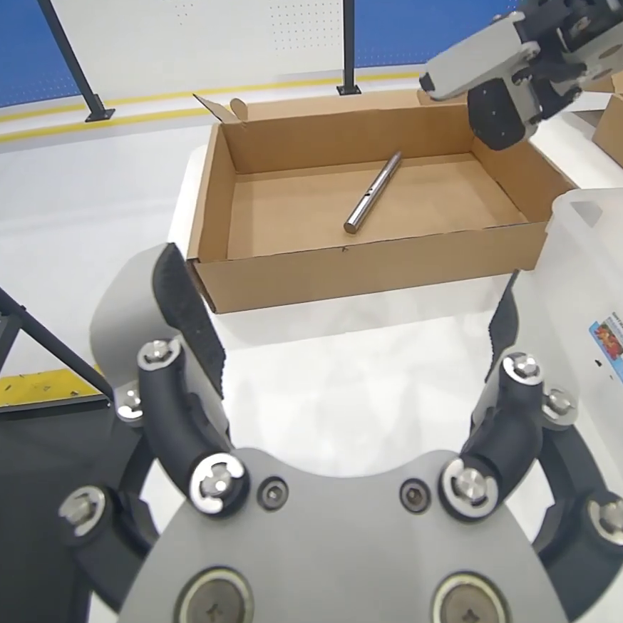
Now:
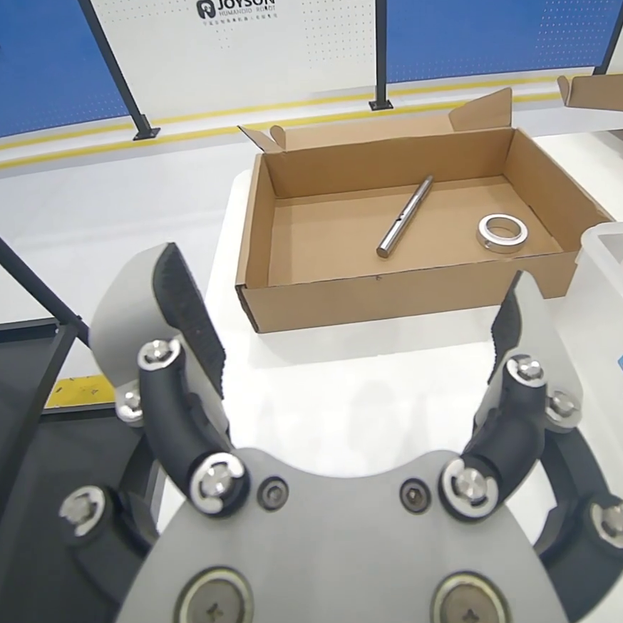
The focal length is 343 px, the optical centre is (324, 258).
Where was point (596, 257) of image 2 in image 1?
[569, 225]
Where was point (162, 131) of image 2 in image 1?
[117, 112]
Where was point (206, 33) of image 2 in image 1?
[163, 7]
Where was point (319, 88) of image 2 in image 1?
[285, 70]
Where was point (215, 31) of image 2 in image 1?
[174, 6]
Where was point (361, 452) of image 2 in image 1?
[329, 434]
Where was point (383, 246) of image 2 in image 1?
[351, 221]
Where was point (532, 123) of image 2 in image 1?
hidden
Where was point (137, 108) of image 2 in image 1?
[89, 87]
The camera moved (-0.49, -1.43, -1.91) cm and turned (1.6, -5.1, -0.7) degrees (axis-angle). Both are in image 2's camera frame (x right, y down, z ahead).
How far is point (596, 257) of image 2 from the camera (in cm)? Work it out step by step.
Same point in image 1: (569, 225)
Lens distortion: too large to triangulate
Depth ≈ 22.4 cm
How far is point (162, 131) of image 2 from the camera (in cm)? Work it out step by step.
Same point in image 1: (117, 112)
Lens distortion: too large to triangulate
Depth ≈ 169.8 cm
